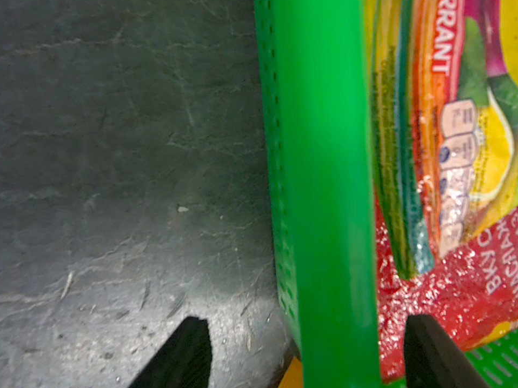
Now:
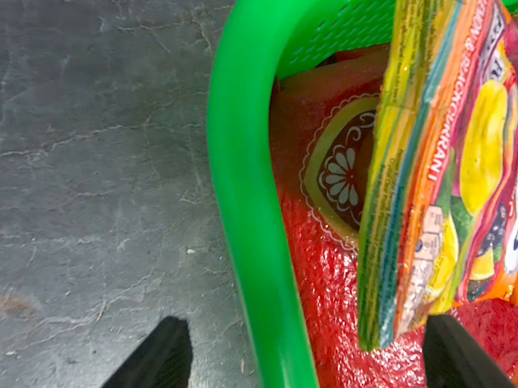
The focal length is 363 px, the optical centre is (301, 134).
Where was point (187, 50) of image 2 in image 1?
out of view
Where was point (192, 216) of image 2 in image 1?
[184, 165]
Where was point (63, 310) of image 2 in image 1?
[13, 286]
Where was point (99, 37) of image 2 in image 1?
out of view
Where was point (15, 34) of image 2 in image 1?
out of view
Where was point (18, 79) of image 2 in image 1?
out of view
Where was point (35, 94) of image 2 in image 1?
out of view
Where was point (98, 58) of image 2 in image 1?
out of view
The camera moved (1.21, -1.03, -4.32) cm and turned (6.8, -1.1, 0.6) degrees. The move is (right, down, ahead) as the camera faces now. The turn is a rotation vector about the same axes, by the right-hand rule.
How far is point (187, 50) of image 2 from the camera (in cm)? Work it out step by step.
Match in image 1: out of view, so can't triangulate
Depth by eye: about 18.5 cm
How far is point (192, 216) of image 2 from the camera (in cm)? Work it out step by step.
Match in image 1: (184, 165)
Lens distortion: small
Without the rotation = (184, 165) rotated by (-6.8, 1.1, -0.6) degrees = (190, 210)
Shift in y = 210 - 216 = -6 px, too small to triangulate
Depth by eye: about 18.3 cm
